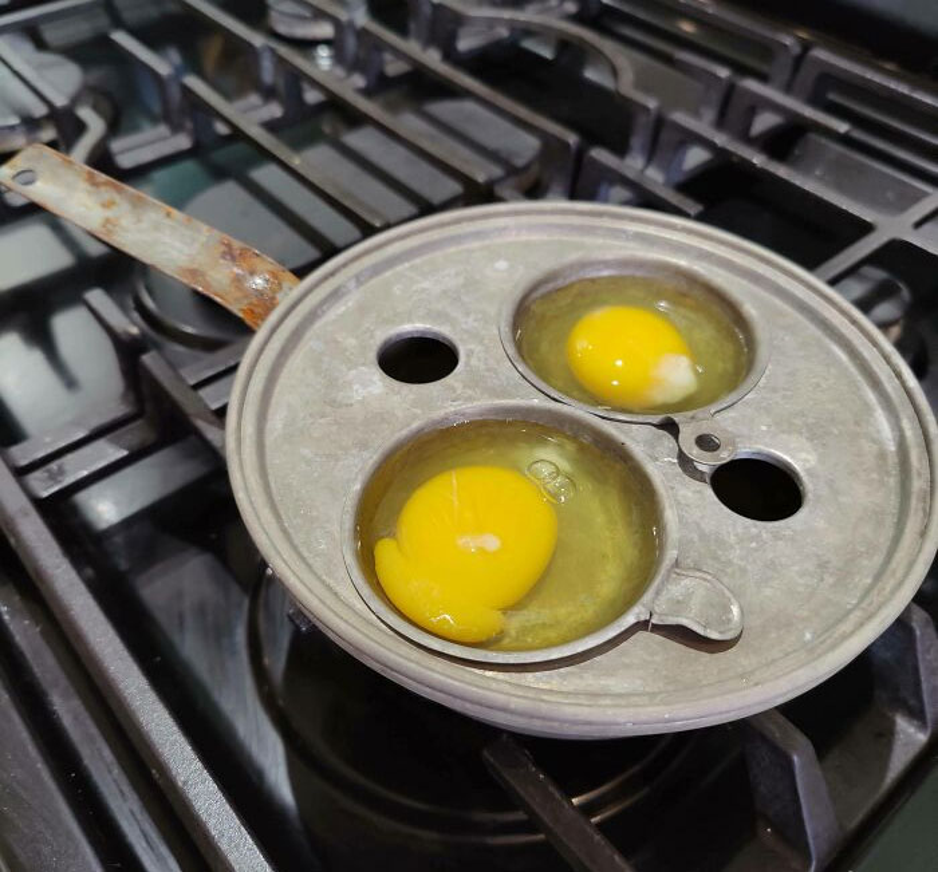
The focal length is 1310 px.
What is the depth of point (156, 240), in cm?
36.1
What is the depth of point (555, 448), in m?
0.337
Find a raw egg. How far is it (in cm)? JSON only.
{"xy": [508, 533], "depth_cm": 31.8}
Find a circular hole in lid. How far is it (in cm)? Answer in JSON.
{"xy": [757, 489], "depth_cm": 33.2}
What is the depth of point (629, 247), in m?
0.377
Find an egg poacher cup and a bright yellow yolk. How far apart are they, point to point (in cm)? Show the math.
Egg poacher cup: at (655, 596), depth ~ 29.2 cm
Bright yellow yolk: at (466, 551), depth ~ 31.4 cm
Offset across the image ~ 4.3 cm
Depth offset = 31.4 - 29.2 = 2.2 cm
Total distance = sqrt(offset across the image**2 + depth offset**2) = sqrt(4.3**2 + 2.2**2) = 4.8 cm
